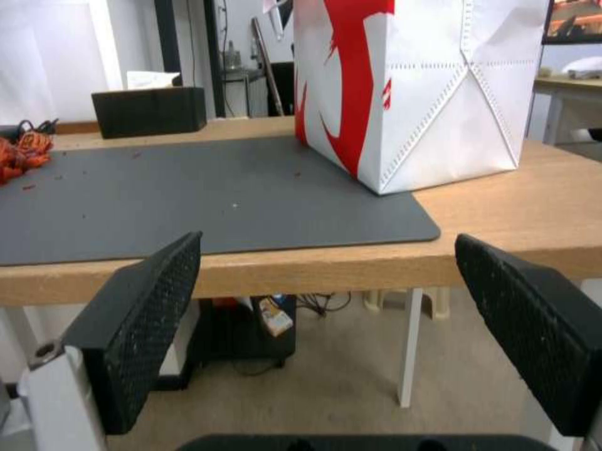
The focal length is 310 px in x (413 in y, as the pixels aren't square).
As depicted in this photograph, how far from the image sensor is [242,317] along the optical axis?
52.50 inches

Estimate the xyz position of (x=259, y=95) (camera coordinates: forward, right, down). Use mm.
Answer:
(2273, -309, -751)

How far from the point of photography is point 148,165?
482mm

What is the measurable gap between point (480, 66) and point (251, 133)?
447 mm

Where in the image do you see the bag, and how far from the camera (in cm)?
[414,94], 29.6 cm

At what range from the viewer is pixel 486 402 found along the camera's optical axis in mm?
1052

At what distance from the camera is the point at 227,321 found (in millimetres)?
1316

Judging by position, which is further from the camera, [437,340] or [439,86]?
[437,340]

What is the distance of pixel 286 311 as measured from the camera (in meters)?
1.328

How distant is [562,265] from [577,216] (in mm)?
67

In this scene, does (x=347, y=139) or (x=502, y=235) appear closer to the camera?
(x=502, y=235)

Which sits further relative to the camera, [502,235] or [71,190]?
[71,190]

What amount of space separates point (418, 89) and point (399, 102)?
2.3cm

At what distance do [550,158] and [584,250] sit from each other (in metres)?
0.237

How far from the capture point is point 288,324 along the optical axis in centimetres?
125.8

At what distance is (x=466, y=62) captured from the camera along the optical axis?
1.000 feet

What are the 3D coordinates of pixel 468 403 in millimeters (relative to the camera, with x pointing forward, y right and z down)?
(1055, 582, 455)

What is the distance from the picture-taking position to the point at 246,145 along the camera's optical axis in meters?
0.565
